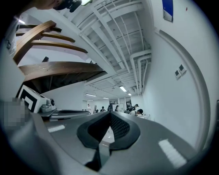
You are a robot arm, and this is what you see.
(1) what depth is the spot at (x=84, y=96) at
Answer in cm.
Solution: 334.9 centimeters.
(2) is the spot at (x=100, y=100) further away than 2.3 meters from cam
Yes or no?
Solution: Yes.
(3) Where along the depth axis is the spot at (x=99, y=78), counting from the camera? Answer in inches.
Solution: 77.6 inches.
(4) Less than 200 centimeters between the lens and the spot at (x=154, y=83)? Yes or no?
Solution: Yes.
